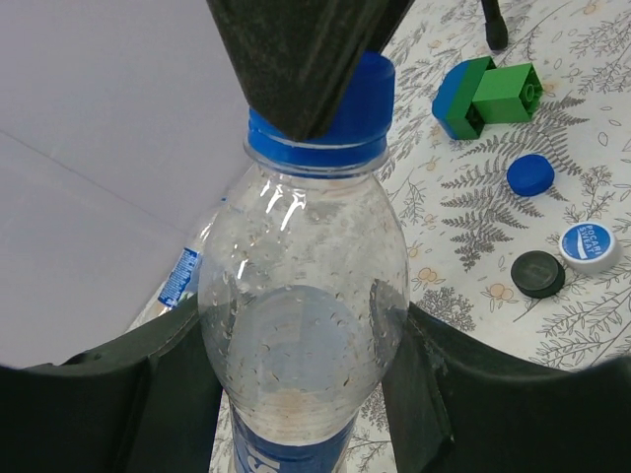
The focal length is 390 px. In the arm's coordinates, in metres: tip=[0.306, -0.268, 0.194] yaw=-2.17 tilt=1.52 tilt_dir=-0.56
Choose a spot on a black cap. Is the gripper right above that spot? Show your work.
Black cap: pixel (537, 273)
Where the gripper would land: (473, 385)
Error right in the image ≈ 0.062 m
Error up in the image ≈ 0.057 m
Image right, in the arm's axes = (cos(yaw), sin(yaw)) = (cos(-2.17), sin(-2.17)) = (-0.564, -0.826)
Image up, in the arm's axes = (-sin(yaw), cos(yaw)) = (0.826, -0.564)
Move = error right * image right + error up * image up = 0.062 * (-0.564, -0.826) + 0.057 * (0.826, -0.564) = (0.012, -0.083) m
New position = tip + move = (0.306, -0.268) + (0.012, -0.083) = (0.318, -0.351) m
Distance to move = sqrt(0.012^2 + (-0.083)^2) = 0.084 m
Lined up (within 0.02 m)? 0.084 >= 0.02, so no
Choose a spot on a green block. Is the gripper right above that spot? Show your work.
Green block: pixel (509, 93)
Where the gripper would land: (473, 385)
Error right in the image ≈ 0.093 m
Error up in the image ≈ 0.197 m
Image right, in the arm's axes = (cos(yaw), sin(yaw)) = (cos(-2.17), sin(-2.17)) = (-0.564, -0.826)
Image up, in the arm's axes = (-sin(yaw), cos(yaw)) = (0.826, -0.564)
Move = error right * image right + error up * image up = 0.093 * (-0.564, -0.826) + 0.197 * (0.826, -0.564) = (0.110, -0.188) m
New position = tip + move = (0.306, -0.268) + (0.110, -0.188) = (0.416, -0.456) m
Distance to move = sqrt(0.110^2 + (-0.188)^2) = 0.218 m
Lined up (within 0.02 m)? 0.218 >= 0.02, so no
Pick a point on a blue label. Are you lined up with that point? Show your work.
Blue label: pixel (586, 240)
Where the gripper would land: (473, 385)
Error right in the image ≈ 0.094 m
Error up in the image ≈ 0.065 m
Image right, in the arm's axes = (cos(yaw), sin(yaw)) = (cos(-2.17), sin(-2.17)) = (-0.564, -0.826)
Image up, in the arm's axes = (-sin(yaw), cos(yaw)) = (0.826, -0.564)
Move = error right * image right + error up * image up = 0.094 * (-0.564, -0.826) + 0.065 * (0.826, -0.564) = (0.001, -0.114) m
New position = tip + move = (0.306, -0.268) + (0.001, -0.114) = (0.307, -0.382) m
Distance to move = sqrt(0.001^2 + (-0.114)^2) = 0.114 m
Lined up (within 0.02 m)? 0.114 >= 0.02, so no
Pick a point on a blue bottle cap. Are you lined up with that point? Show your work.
Blue bottle cap: pixel (530, 172)
Where the gripper would land: (473, 385)
Error right in the image ≈ 0.083 m
Error up in the image ≈ 0.133 m
Image right, in the arm's axes = (cos(yaw), sin(yaw)) = (cos(-2.17), sin(-2.17)) = (-0.564, -0.826)
Image up, in the arm's axes = (-sin(yaw), cos(yaw)) = (0.826, -0.564)
Move = error right * image right + error up * image up = 0.083 * (-0.564, -0.826) + 0.133 * (0.826, -0.564) = (0.063, -0.144) m
New position = tip + move = (0.306, -0.268) + (0.063, -0.144) = (0.369, -0.412) m
Distance to move = sqrt(0.063^2 + (-0.144)^2) = 0.157 m
Lined up (within 0.02 m)? 0.157 >= 0.02, so no
